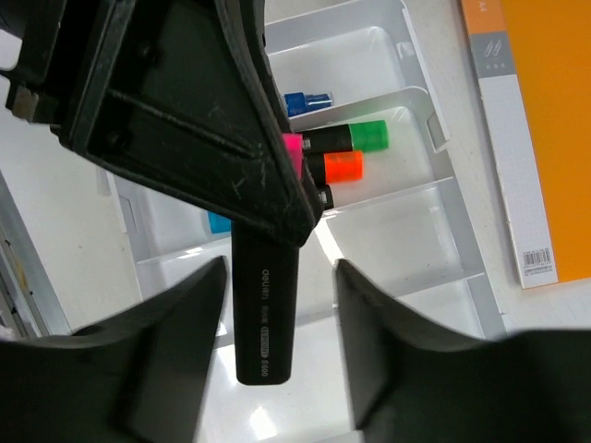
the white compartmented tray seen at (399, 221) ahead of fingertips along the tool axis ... 12.2 cm
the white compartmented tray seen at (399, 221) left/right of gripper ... right
